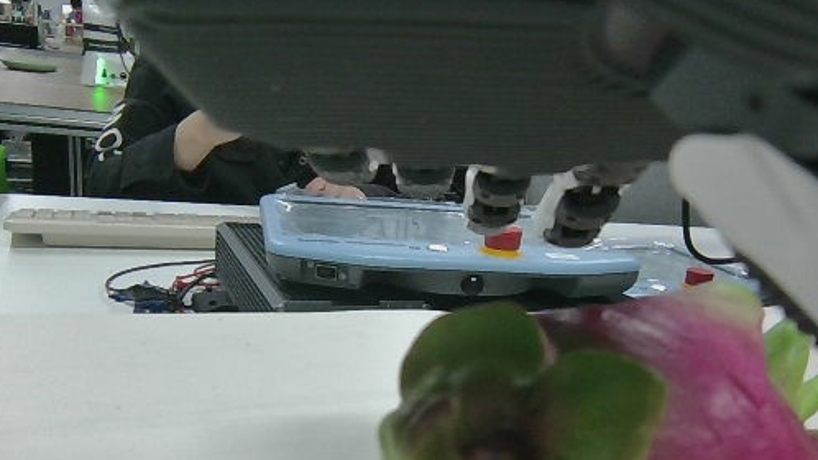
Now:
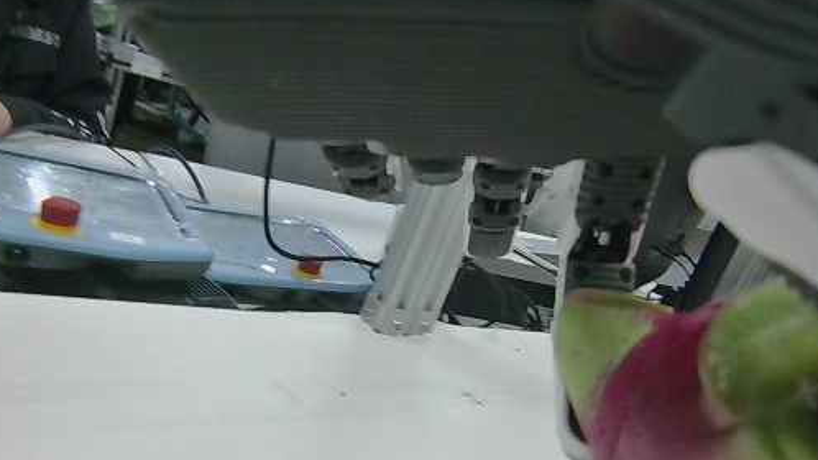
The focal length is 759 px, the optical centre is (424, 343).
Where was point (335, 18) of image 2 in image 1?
on the gripper
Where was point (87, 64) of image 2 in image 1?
hidden
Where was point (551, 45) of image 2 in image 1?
on the gripper
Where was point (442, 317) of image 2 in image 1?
out of view
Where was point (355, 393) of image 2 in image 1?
out of view
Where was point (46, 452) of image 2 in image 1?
hidden
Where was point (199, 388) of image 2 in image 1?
hidden
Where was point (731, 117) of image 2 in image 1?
on the gripper
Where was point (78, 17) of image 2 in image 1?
hidden
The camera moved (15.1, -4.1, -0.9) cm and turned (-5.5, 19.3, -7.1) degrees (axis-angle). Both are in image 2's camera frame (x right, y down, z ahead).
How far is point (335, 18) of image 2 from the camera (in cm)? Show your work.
Same point in image 1: it moves with the camera, so can't triangulate
Estimated depth ≈ 8.4 cm
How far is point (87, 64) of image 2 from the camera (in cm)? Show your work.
Same point in image 1: hidden, so can't triangulate
Estimated depth ≈ 124.0 cm
